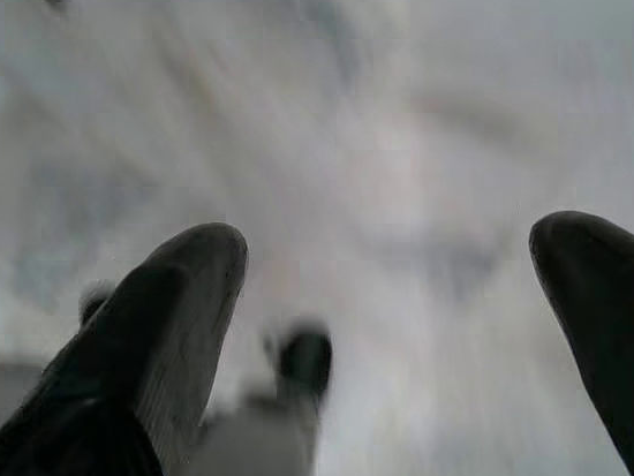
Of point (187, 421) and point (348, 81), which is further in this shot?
point (348, 81)

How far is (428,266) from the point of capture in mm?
650

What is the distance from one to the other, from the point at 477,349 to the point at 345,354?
185mm

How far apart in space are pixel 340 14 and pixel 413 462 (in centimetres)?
65.2

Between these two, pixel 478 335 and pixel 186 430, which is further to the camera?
pixel 478 335

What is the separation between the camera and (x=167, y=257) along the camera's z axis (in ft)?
0.26

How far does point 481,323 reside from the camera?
639 mm

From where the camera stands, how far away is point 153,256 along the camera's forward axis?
0.08 m

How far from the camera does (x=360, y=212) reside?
661mm

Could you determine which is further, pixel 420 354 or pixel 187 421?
pixel 420 354

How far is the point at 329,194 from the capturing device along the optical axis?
66.6cm

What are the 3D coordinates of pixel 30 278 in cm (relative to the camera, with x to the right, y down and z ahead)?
(-41.8, 5.9, 69.3)

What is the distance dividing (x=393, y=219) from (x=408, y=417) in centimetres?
27.6

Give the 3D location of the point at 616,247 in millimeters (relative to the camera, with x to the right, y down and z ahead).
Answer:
(52, 2, 77)

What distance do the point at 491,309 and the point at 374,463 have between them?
268 millimetres

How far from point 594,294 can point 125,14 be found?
933 millimetres

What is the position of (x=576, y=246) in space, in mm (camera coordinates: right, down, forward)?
(49, 2, 85)

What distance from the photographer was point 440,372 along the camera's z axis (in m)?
0.64

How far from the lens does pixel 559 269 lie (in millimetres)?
90

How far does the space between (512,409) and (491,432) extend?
4.3 cm

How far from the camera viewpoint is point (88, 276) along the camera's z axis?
0.68 meters
